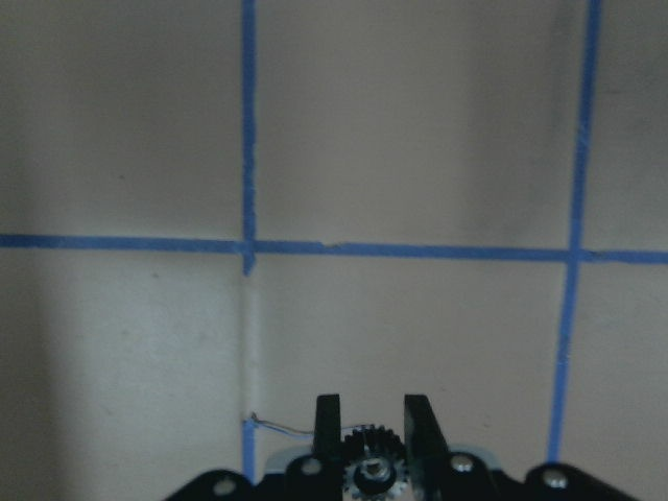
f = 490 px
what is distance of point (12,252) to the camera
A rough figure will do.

Around 0.36 meters

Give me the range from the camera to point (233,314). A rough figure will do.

Around 0.37 meters

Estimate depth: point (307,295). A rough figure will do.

Around 0.37 meters

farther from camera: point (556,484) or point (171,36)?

Point (171,36)

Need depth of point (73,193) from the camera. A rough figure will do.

Around 0.35 meters

